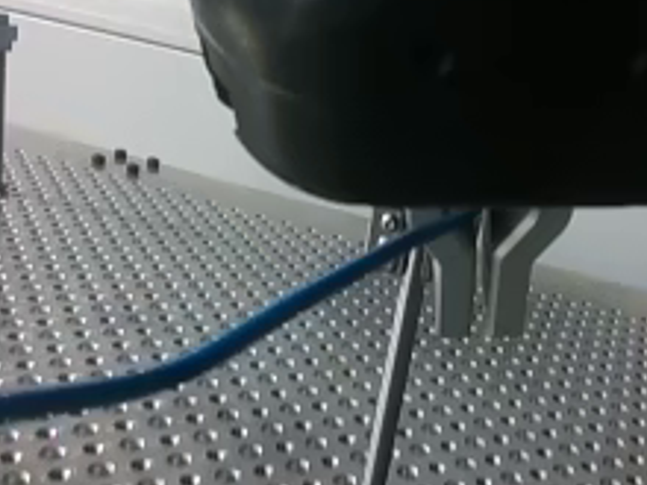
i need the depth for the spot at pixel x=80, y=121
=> about 128.7 centimetres
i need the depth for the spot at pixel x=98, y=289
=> about 48.5 centimetres
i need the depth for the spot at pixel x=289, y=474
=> about 34.1 centimetres
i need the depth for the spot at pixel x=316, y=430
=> about 37.6 centimetres
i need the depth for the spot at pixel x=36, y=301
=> about 46.4 centimetres
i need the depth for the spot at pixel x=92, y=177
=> about 68.0 centimetres
